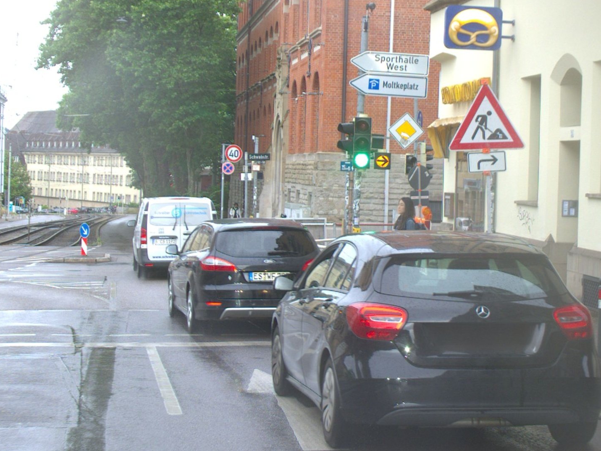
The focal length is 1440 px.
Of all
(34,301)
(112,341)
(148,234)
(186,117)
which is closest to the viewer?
(112,341)

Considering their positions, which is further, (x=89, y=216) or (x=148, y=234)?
(x=89, y=216)

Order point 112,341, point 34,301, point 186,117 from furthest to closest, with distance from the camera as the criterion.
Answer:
point 186,117 > point 34,301 > point 112,341

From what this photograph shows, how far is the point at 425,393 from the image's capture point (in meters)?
8.63

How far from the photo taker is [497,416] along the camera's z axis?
861 centimetres

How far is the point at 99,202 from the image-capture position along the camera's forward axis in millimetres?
40998

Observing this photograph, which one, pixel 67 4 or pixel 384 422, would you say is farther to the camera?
pixel 67 4

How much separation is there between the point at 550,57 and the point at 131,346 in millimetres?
8265

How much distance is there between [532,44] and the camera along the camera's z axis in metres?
22.5

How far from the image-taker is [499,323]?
8.70 meters

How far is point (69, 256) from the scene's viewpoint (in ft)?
133

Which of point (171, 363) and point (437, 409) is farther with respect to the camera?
point (171, 363)

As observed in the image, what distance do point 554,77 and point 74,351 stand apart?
917 cm

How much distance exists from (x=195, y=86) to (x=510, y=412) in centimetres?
6401

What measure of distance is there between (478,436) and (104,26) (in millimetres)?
67209

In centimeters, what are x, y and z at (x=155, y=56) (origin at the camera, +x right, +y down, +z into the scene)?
(-730, -841, 7211)

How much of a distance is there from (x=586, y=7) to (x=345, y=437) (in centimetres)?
1222

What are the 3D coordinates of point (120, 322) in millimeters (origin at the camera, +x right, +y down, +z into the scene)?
(-2506, 1344, 19983)

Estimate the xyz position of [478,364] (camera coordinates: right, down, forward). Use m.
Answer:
(1.07, 0.83, 8.70)

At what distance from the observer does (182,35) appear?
7435 centimetres

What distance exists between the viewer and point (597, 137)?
63.1ft

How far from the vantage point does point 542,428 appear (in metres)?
8.77

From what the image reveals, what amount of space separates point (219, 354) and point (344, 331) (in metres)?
6.97
